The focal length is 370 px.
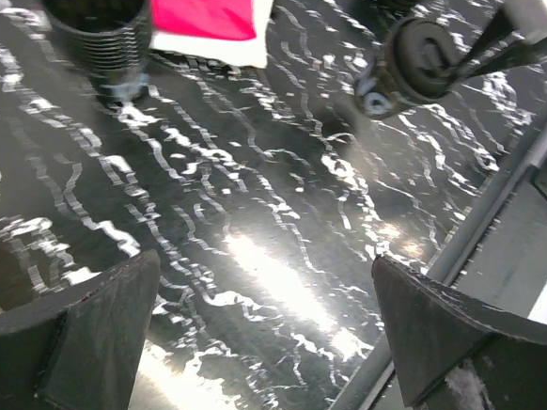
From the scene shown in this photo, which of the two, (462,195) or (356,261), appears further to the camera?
(462,195)

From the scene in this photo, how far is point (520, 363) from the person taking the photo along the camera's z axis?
0.205 feet

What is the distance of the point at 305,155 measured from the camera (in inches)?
18.37

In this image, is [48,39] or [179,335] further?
[48,39]

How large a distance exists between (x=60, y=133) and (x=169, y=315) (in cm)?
22.9

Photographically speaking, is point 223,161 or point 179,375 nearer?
point 179,375

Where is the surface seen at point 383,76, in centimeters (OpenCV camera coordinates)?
(10.9, -12.7, 36.5)

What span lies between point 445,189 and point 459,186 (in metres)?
0.024

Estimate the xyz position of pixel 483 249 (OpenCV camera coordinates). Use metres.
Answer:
(0.295, 0.063, 0.509)

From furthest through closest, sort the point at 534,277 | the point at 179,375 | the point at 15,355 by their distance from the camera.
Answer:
1. the point at 534,277
2. the point at 179,375
3. the point at 15,355

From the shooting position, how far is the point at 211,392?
381 mm

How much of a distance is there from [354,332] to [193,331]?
0.191m

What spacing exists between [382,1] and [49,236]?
54.0cm

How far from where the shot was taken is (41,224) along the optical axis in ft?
1.217

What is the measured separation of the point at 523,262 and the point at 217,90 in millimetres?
488

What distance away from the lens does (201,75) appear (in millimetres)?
451

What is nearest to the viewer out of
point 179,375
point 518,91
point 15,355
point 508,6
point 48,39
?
point 15,355

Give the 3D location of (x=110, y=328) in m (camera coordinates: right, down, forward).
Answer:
(-0.046, 0.035, 0.101)

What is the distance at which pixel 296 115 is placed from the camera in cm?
47.4

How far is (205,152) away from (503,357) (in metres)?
0.396

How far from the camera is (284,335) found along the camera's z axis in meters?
0.413

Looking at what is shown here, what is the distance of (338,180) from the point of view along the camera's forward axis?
1.548 feet

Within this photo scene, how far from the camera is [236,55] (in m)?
0.440
